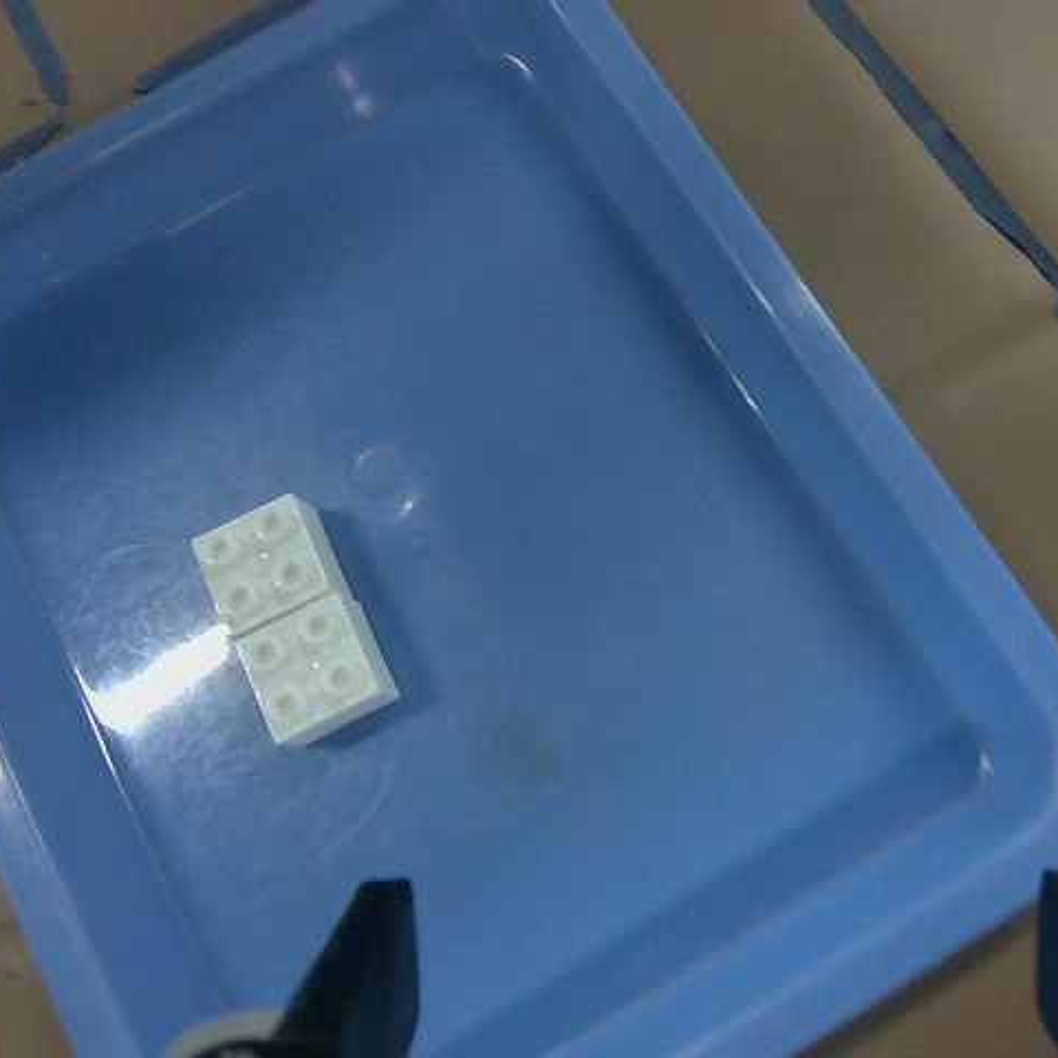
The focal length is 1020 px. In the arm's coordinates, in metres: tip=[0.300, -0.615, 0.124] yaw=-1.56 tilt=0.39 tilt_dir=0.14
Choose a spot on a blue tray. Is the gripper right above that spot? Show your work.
Blue tray: at (741, 737)
Going straight down, the gripper lands at: (718, 875)
Error right in the image ≈ 0.008 m
Error up in the image ≈ 0.036 m
Image right, in the arm's axes = (cos(yaw), sin(yaw)) = (cos(-1.56), sin(-1.56)) = (0.011, -1.000)
Image up, in the arm's axes = (-sin(yaw), cos(yaw)) = (1.000, 0.011)
Move = error right × image right + error up × image up = 0.008 × (0.011, -1.000) + 0.036 × (1.000, 0.011) = (0.036, -0.008) m
Target = tip + move = (0.300, -0.615) + (0.036, -0.008) = (0.336, -0.623) m
Length of the move = √(0.036² + (-0.008)²) = 0.037 m
Lined up (within 0.02 m)? 0.037 ≥ 0.02, so no
